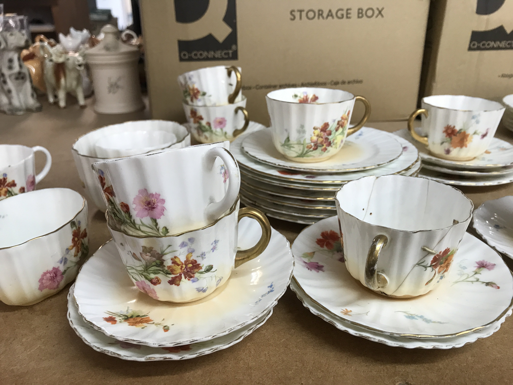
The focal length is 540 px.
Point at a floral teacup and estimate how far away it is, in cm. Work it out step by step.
Location: (189, 256)
Endpoints: (127, 270), (269, 238)
Size in the image = sqrt((269 - 127)^2 + (270 - 238)^2) = 146 px
True size: about 9.7 cm
Distance = focal length * true size / size in the image = 540 * 9.7 / 146 = 35.9 cm
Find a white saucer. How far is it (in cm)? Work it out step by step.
Location: (191, 317)
Endpoints: (80, 311), (289, 281)
Size in the image = sqrt((289 - 80)^2 + (311 - 281)^2) = 211 px
True size: about 14.5 cm
Distance = focal length * true size / size in the image = 540 * 14.5 / 211 = 37.1 cm
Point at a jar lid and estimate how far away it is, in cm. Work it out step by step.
Location: (111, 46)
Endpoints: (85, 51), (138, 49)
Size in the image = sqrt((138 - 85)^2 + (51 - 49)^2) = 53 px
True size: about 7.3 cm
Distance = focal length * true size / size in the image = 540 * 7.3 / 53 = 74.4 cm
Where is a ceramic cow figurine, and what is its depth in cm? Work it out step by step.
Location: (63, 74)
Endpoints: (57, 44), (65, 107)
Size in the image = sqrt((65 - 57)^2 + (107 - 44)^2) = 64 px
True size: about 9.4 cm
Distance = focal length * true size / size in the image = 540 * 9.4 / 64 = 79.3 cm
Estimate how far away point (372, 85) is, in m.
0.65
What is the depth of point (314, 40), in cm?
61.4
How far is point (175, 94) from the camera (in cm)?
62.7
